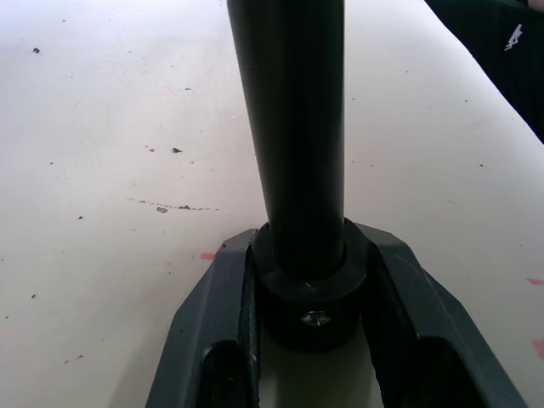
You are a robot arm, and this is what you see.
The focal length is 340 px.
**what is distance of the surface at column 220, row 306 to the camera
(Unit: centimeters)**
Approximately 6.2 cm

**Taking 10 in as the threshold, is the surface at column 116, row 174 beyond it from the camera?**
No

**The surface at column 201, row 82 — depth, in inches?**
Approximately 7.3 in

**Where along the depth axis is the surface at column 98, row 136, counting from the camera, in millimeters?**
Approximately 151 mm

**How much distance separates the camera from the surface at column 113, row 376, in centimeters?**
Approximately 8.2 cm

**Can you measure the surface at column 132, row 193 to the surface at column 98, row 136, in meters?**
Approximately 0.046 m

